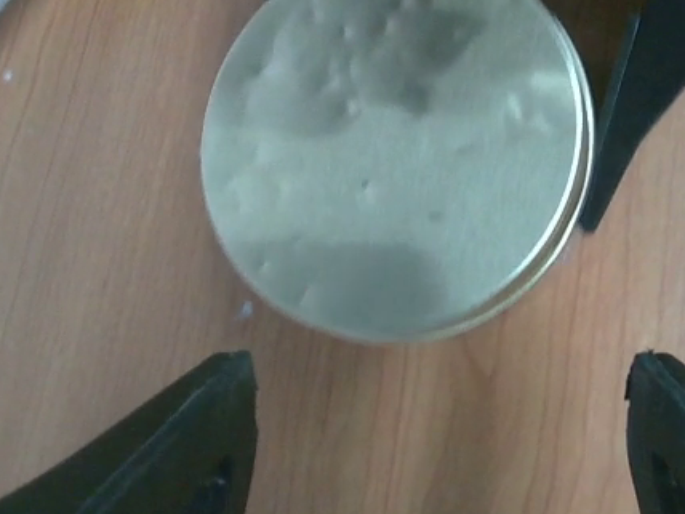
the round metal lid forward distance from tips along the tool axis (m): 0.041
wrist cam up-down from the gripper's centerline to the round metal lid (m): up: 0.022
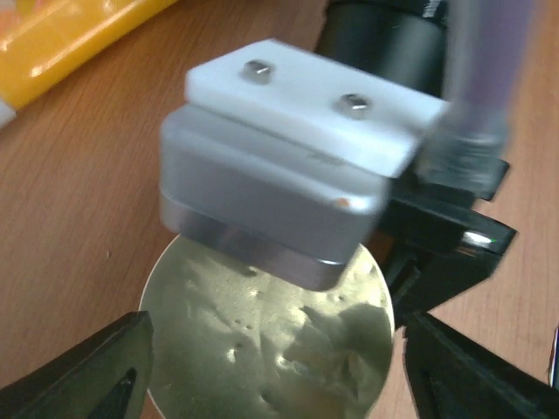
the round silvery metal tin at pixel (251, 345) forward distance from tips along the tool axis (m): 0.007
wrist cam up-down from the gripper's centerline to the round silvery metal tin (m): down: 0.012
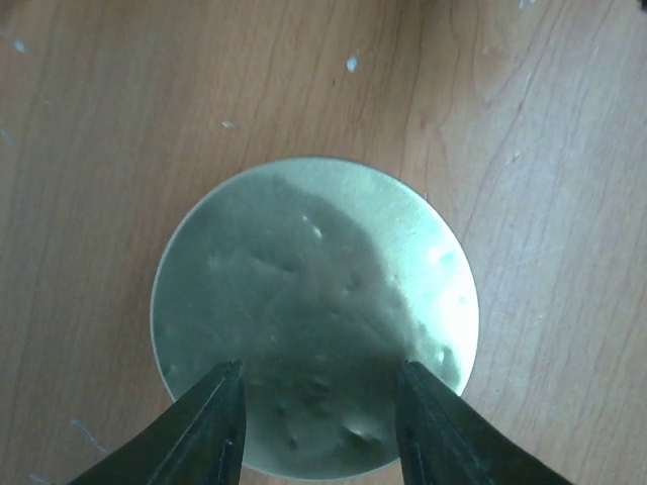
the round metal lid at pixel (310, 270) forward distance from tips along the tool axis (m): 0.014
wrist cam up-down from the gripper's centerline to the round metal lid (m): up: 0.025
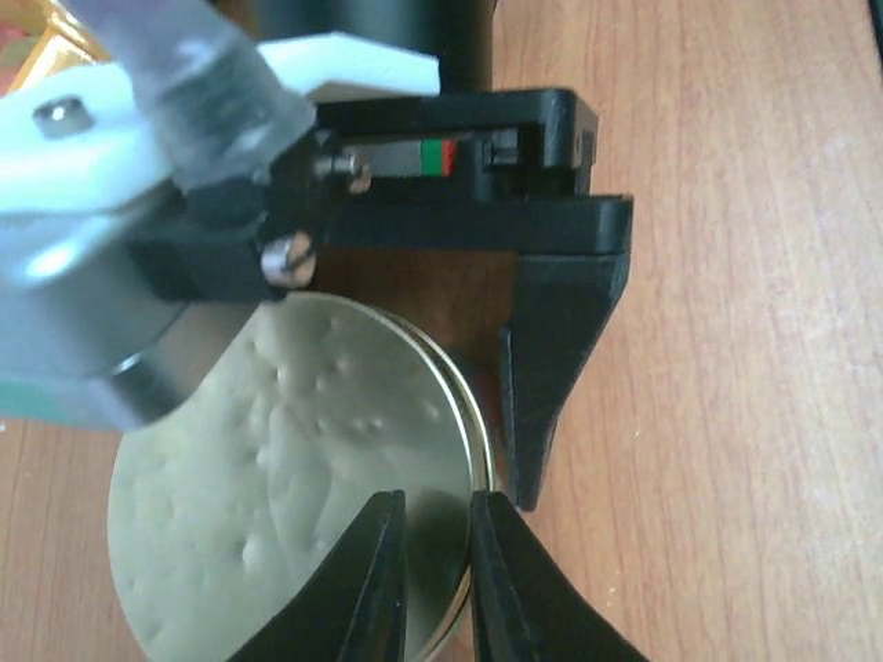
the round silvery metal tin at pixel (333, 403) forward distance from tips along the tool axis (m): 0.021
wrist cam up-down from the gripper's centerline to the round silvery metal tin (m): up: 0.013
